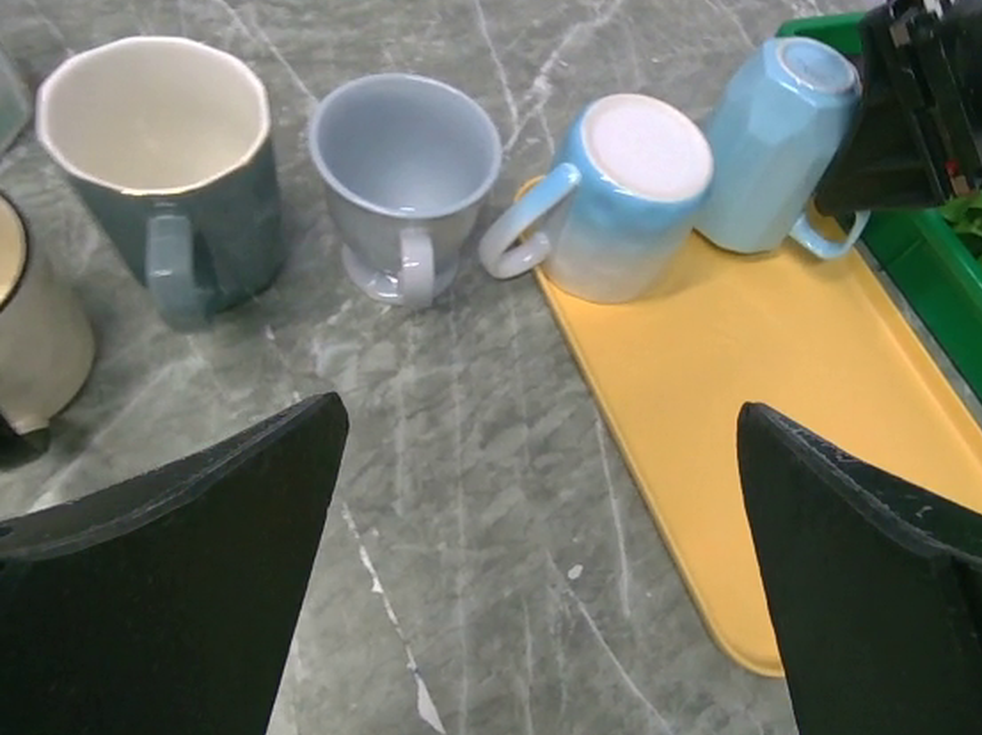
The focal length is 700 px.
The arm must reach the white mug located at (45, 327), starting from the pale grey ceramic mug located at (403, 150); which direction across the image is that, left or right?

Left.

If a robot asked for the item further left, in the camera's view, chose wrongly, which did it take, the light blue octagonal mug located at (778, 123) or the pale grey ceramic mug located at (403, 150)?

The light blue octagonal mug.

If the white mug located at (45, 327) and the light blue octagonal mug located at (778, 123) got mixed up and traded places, where would the white mug located at (45, 327) sit relative to the light blue octagonal mug located at (778, 123) afterward, left or right?

Right.

Sweeping your eyes across from the left edge, would the yellow plastic tray located at (794, 332) be seen before or after the midpoint?

After.

